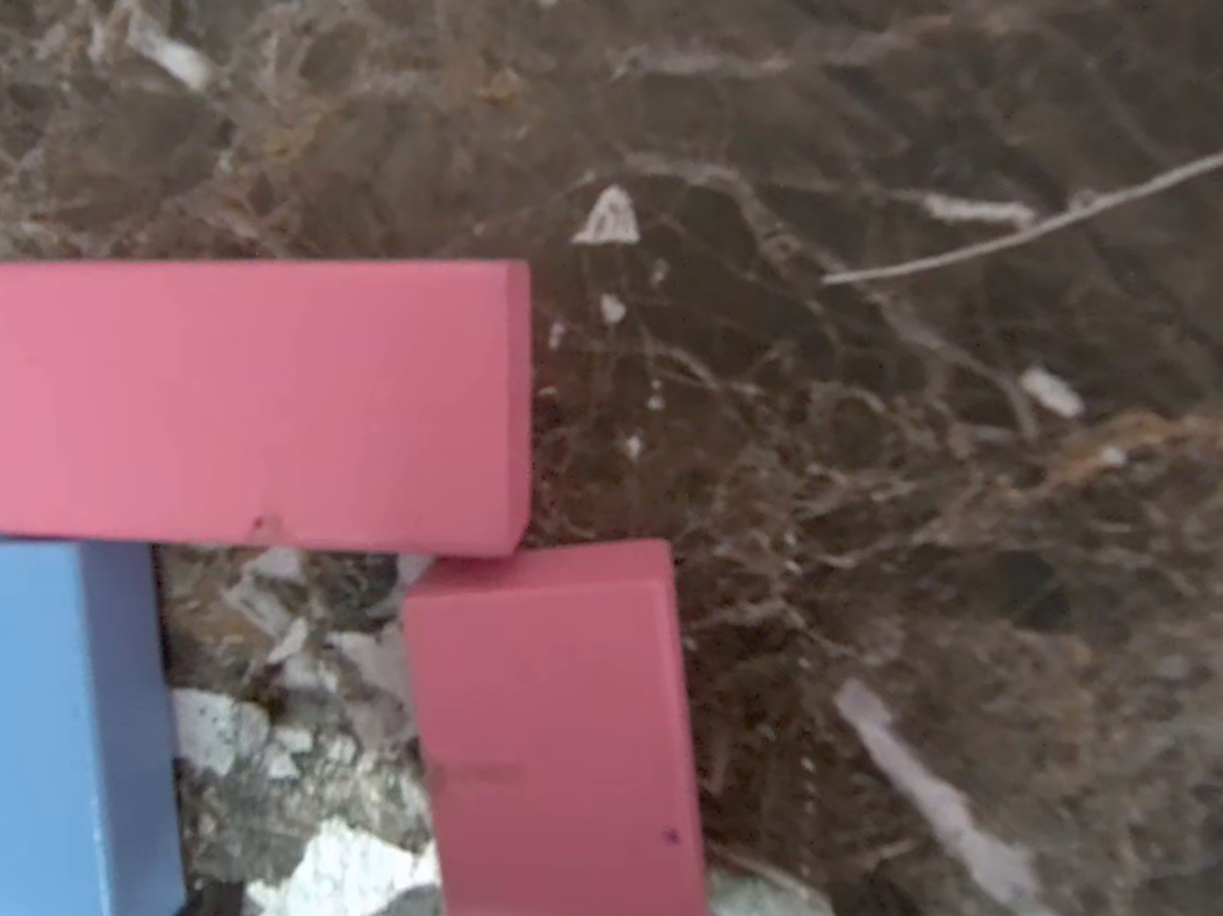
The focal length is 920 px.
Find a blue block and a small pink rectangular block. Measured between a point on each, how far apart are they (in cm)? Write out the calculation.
Blue block: pixel (19, 630), depth ≈ 10.4 cm
Small pink rectangular block: pixel (299, 403), depth ≈ 9.6 cm
Gap across the image ≈ 4.2 cm
Depth gap = 10.4 − 9.6 = 0.8 cm
Total distance = √(gap across the image² + depth gap²) = √(4.2² + 0.8²) = 4.3 cm
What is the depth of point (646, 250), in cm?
10.3
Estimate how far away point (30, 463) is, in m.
0.101
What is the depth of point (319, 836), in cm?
12.0
